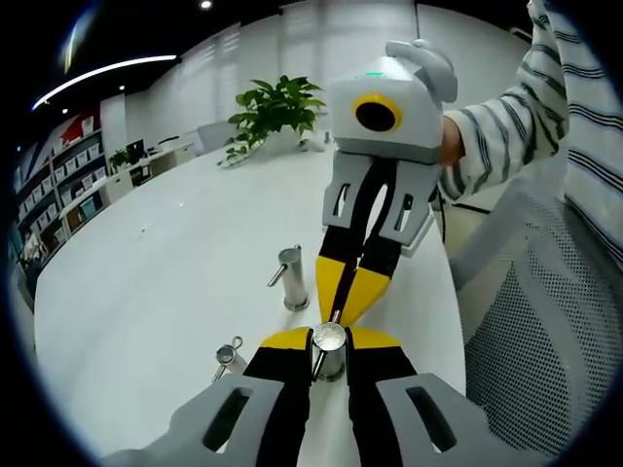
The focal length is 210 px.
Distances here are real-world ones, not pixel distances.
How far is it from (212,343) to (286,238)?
18.5 cm

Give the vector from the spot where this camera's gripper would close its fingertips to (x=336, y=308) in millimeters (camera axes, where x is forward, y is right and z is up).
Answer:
(15, 4, 12)

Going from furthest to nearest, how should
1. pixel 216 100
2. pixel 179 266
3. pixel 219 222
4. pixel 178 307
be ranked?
pixel 216 100 → pixel 219 222 → pixel 179 266 → pixel 178 307

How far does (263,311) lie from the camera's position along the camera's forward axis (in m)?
0.20

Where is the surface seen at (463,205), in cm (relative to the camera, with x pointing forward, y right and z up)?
(209.9, 169.6, 40.0)

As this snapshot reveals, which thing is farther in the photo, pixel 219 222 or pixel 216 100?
pixel 216 100

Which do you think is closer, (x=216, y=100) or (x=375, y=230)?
(x=375, y=230)

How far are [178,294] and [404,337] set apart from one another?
0.27 metres

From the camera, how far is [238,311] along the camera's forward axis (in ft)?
0.64

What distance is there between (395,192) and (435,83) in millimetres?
80

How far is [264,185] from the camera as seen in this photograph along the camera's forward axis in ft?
1.64

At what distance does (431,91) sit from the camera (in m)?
0.09

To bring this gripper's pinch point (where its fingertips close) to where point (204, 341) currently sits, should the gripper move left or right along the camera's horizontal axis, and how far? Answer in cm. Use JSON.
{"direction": "left", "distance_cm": 12.3}

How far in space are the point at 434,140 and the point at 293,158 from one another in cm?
72.9

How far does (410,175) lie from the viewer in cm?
12.9

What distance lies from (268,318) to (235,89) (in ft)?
10.98

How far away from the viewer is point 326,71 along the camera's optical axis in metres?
1.86

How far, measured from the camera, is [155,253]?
0.883ft

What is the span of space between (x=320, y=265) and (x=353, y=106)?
10.3cm

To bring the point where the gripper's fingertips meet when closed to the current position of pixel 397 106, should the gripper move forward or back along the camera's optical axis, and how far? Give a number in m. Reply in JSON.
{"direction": "back", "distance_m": 0.026}

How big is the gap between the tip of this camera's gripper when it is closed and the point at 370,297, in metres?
0.03

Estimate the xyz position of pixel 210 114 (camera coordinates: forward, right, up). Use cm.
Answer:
(257.4, -189.9, 205.6)

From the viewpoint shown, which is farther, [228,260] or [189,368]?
[228,260]

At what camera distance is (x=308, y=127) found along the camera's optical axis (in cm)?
90.8

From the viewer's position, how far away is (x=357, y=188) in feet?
0.46

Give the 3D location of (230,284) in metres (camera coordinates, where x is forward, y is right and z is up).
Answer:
(0.227, -0.115, -0.056)

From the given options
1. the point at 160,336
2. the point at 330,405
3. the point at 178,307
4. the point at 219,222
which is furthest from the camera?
the point at 219,222
